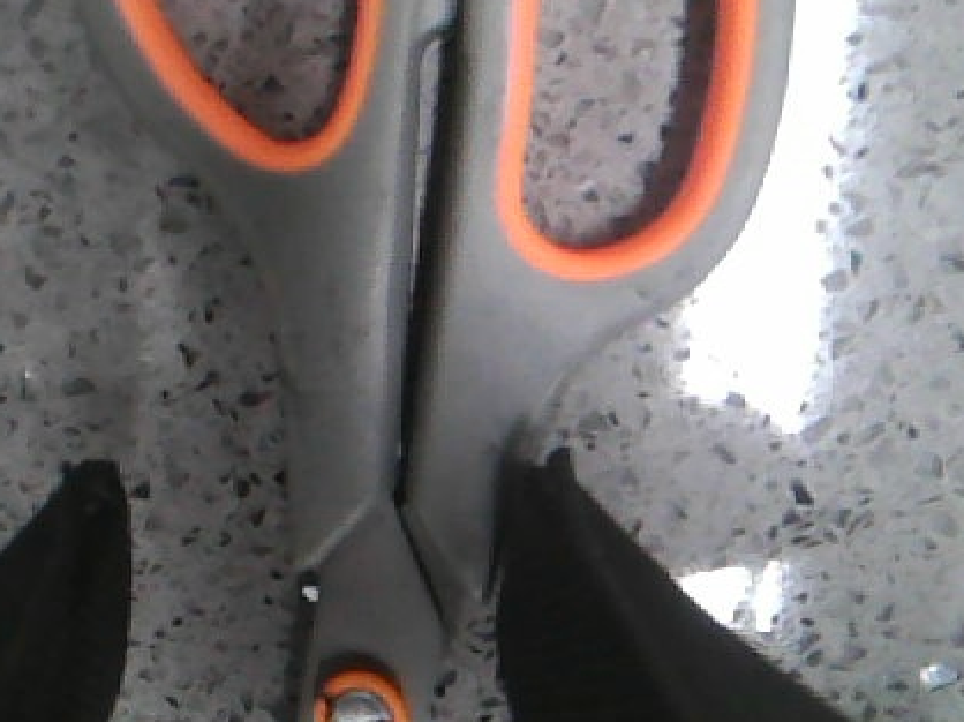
[request] How far from the tips of my gripper is the scissors @ (349, 271)? No need to be exact.
[reply] That's about 3 cm.
[request] whats the distance gripper tips -> the orange pivot screw @ (363, 716)
No need to be exact.
[reply] I'd put it at 3 cm.
